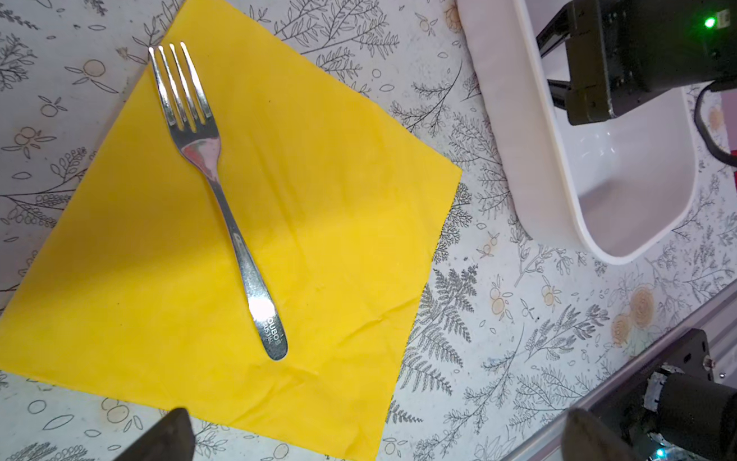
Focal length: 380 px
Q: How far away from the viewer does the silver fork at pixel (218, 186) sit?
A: 20.6 centimetres
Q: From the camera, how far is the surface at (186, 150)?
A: 20.1 centimetres
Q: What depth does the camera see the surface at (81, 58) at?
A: 18.5 centimetres
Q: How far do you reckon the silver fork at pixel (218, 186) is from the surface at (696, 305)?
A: 51.6 centimetres
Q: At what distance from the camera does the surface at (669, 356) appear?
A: 38.1 centimetres
